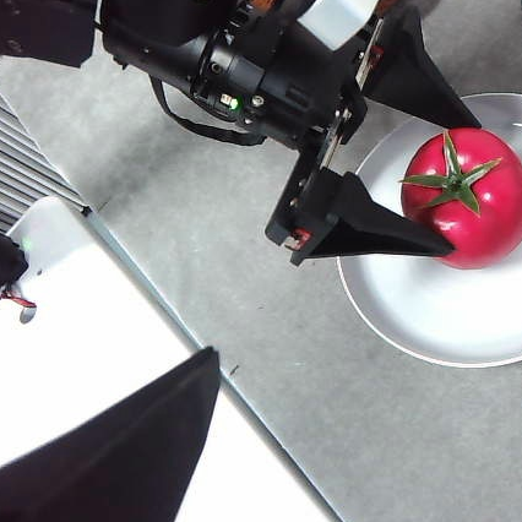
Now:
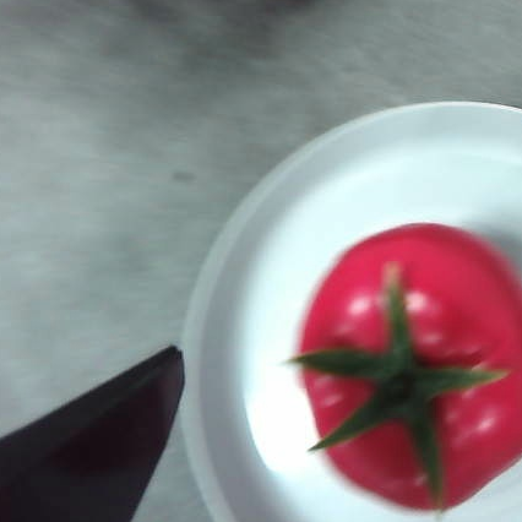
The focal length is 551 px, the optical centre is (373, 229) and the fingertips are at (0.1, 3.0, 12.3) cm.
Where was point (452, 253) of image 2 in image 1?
[478, 134]
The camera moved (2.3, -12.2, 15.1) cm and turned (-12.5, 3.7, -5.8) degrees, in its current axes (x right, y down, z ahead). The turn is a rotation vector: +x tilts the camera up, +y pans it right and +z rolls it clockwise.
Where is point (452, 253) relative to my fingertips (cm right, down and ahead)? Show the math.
In image 1: (478, 134)
Lens distortion: small
Corrected for the turn = (478, 134) rotated by (12.5, -3.7, 5.8) degrees = (463, 15)
Disparity in y = 15 - 253 = -238 px
Pixels from centre = 15 - 229 = -214 px
Depth = (focal length * move down - pixels from centre * move ahead) / disparity = (551 * (-12.2) - (-214) * 15.1) / (-238) = (-6722.2 - (-3231.4)) / (-238) = -3490.8 / (-238) = 14.7 cm
Right of the camera = (x - centre x) * depth / focal length = (452 - 373) * 14.7 / 551 = 2.1 cm
Down from the camera = (y - centre y) * depth / focal length = (253 - 229) * 14.7 / 551 = 0.6 cm
Offset = (right, down, depth) - fingertips = (2.1, 0.6, 14.7) - (0.1, 3.0, 12.3) = (2.0, -2.4, 2.4) cm
Would the fingertips close on that exact spot? no
